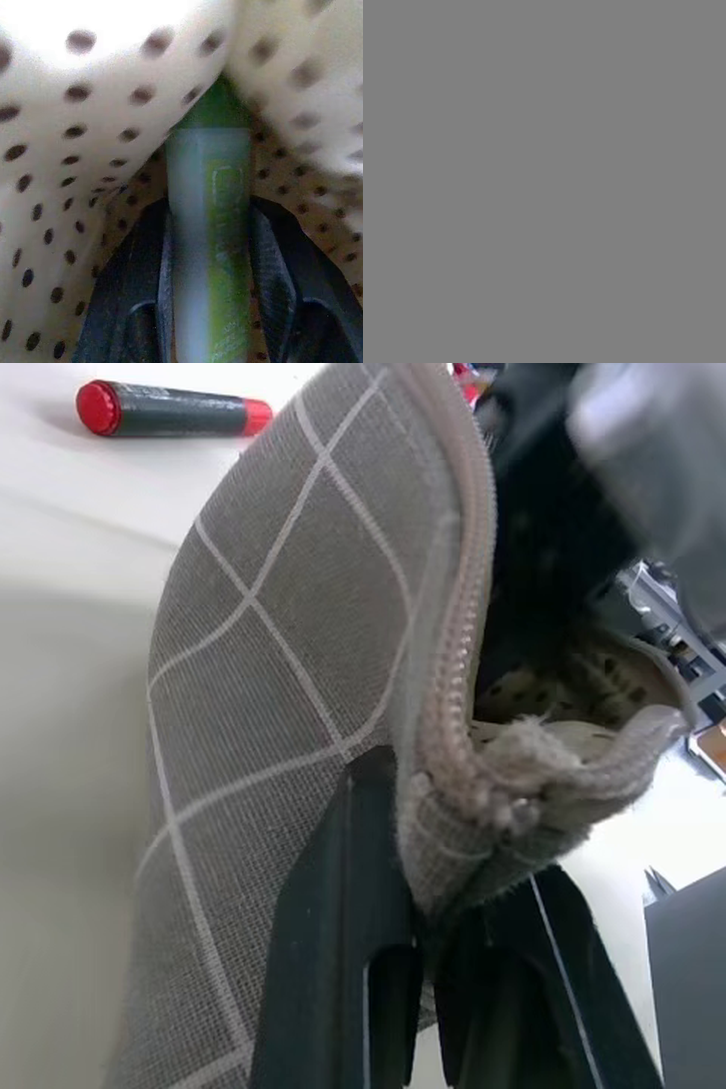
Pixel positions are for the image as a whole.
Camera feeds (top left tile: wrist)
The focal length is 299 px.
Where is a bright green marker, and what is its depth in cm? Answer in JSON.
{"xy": [211, 152], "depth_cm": 7.7}
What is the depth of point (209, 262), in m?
0.085
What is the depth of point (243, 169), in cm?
8.2
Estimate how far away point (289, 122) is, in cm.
7.2
